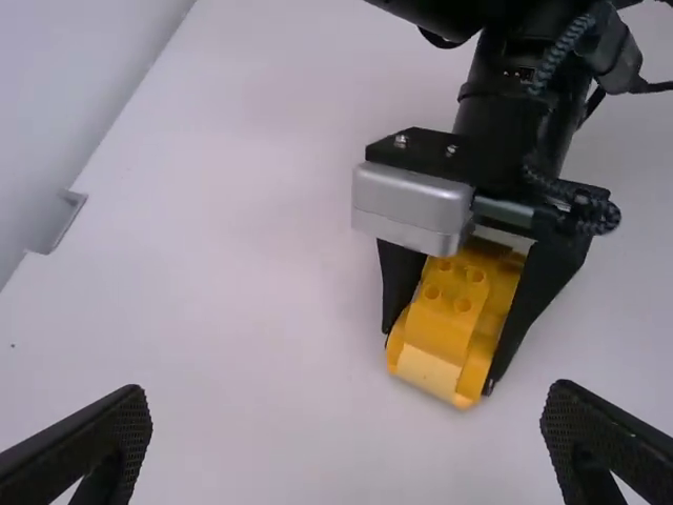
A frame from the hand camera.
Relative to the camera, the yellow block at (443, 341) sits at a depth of 0.20 metres.
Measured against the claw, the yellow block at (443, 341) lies right.
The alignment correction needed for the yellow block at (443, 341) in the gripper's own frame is 0.05 metres right and 0.06 metres down.
